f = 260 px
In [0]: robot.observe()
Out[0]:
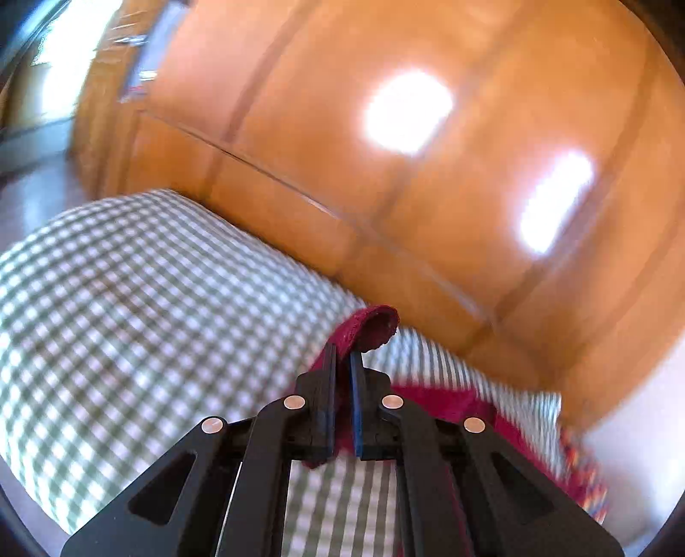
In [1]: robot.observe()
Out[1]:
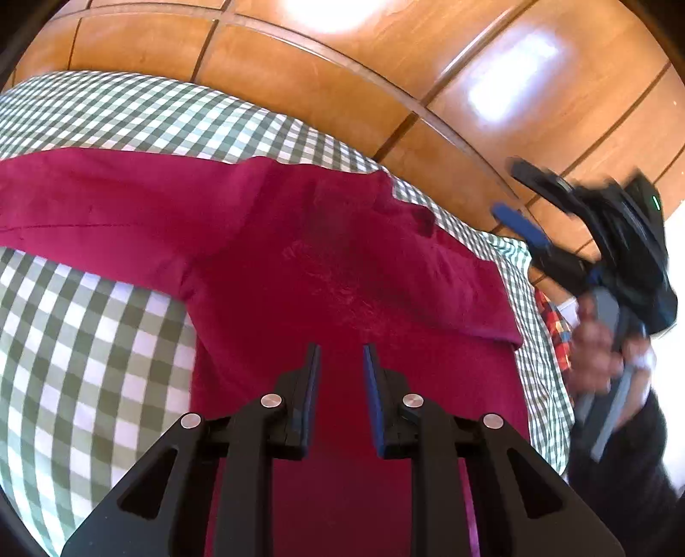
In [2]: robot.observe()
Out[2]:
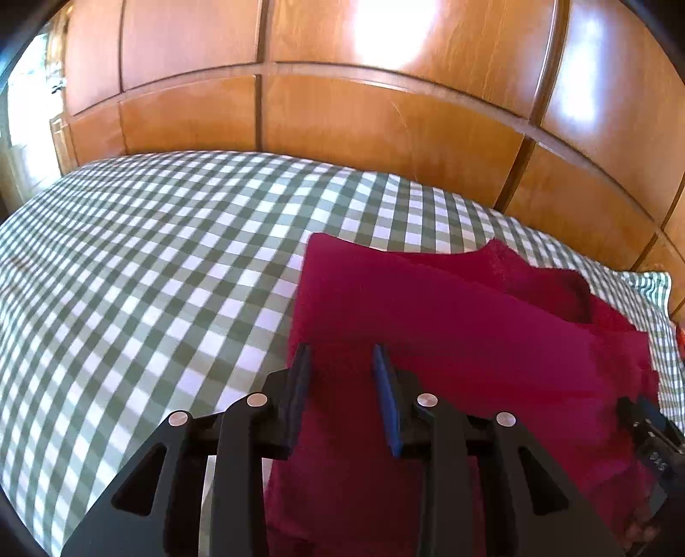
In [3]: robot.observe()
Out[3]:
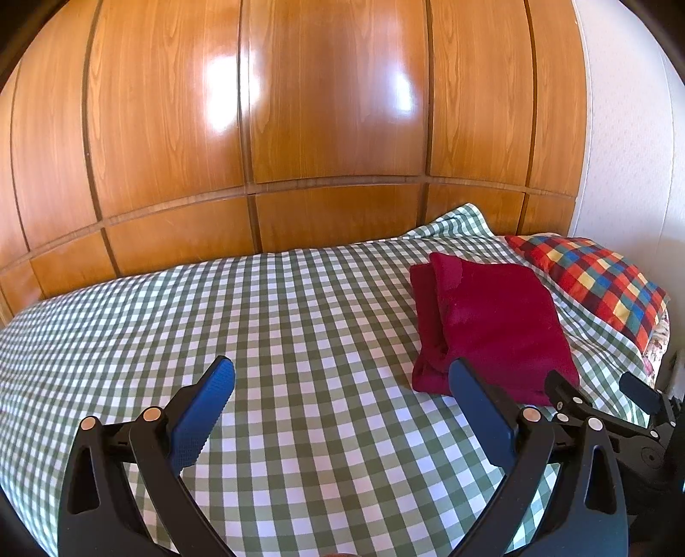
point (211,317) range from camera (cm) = 37
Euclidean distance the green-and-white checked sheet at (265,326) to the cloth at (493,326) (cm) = 30
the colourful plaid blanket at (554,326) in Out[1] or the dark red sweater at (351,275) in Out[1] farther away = colourful plaid blanket
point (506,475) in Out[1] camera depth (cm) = 4
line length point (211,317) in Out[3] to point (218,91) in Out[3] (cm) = 44
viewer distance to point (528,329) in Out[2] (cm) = 14
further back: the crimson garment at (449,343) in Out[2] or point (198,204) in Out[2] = point (198,204) in Out[2]
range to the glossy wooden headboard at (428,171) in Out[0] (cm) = 45
